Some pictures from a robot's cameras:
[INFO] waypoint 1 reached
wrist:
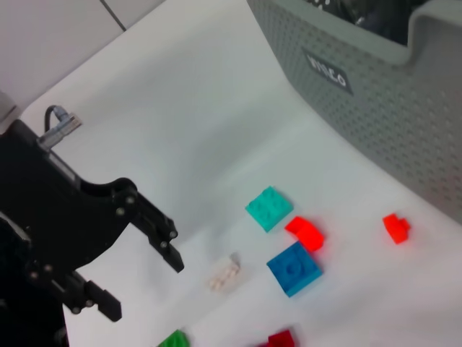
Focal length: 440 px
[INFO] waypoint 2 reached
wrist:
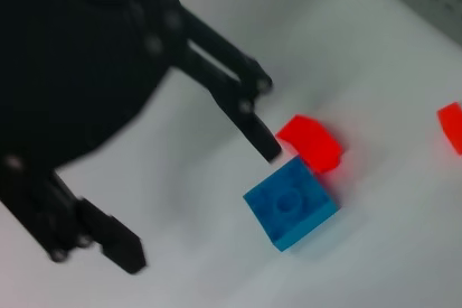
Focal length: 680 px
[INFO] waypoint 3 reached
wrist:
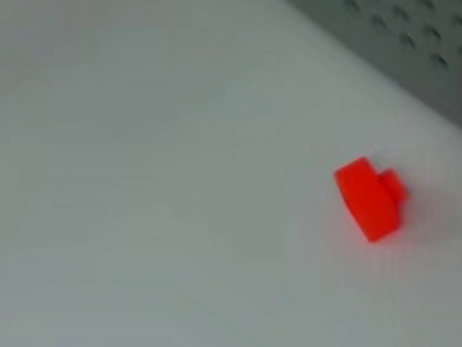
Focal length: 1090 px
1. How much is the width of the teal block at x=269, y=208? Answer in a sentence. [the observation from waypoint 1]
To grasp the teal block at x=269, y=208, the gripper must open about 34 mm.
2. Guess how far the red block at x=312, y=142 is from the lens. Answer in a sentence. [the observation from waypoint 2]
The red block at x=312, y=142 is at a depth of 308 mm.
